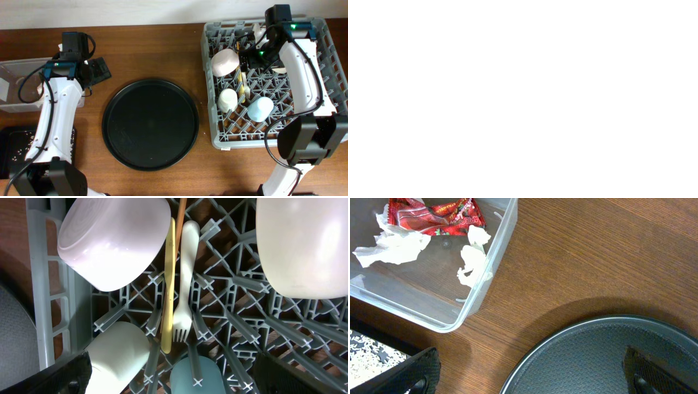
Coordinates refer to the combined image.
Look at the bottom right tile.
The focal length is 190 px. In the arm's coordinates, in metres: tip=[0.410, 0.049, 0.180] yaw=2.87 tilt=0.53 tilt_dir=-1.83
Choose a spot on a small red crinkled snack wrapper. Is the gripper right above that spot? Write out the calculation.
Small red crinkled snack wrapper: at (434, 213)
Going straight down, the gripper lands at: (532, 321)
Gap right in the image ≈ -0.141 m
Gap up in the image ≈ 0.150 m
Image right, in the arm's axes = (cos(yaw), sin(yaw)) = (cos(2.87), sin(2.87)) = (-0.963, 0.268)
Image up, in the arm's axes = (-sin(yaw), cos(yaw)) = (-0.268, -0.963)
Move = gap right × image right + gap up × image up = -0.141 × (-0.963, 0.268) + 0.150 × (-0.268, -0.963) = (0.096, -0.182) m
Goal = tip + move = (0.410, 0.049) + (0.096, -0.182) = (0.506, -0.133) m
Distance to move = √(0.096² + (-0.182)²) = 0.206 m
Lined up (within 0.02 m)? 0.206 ≥ 0.02, so no
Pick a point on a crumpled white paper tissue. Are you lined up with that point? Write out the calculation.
Crumpled white paper tissue: at (393, 245)
Going straight down, the gripper lands at: (532, 321)
Gap right in the image ≈ -0.191 m
Gap up in the image ≈ 0.102 m
Image right, in the arm's axes = (cos(yaw), sin(yaw)) = (cos(2.87), sin(2.87)) = (-0.963, 0.268)
Image up, in the arm's axes = (-sin(yaw), cos(yaw)) = (-0.268, -0.963)
Move = gap right × image right + gap up × image up = -0.191 × (-0.963, 0.268) + 0.102 × (-0.268, -0.963) = (0.157, -0.149) m
Goal = tip + move = (0.410, 0.049) + (0.157, -0.149) = (0.567, -0.100) m
Distance to move = √(0.157² + (-0.149)²) = 0.216 m
Lined up (within 0.02 m)? 0.216 ≥ 0.02, so no
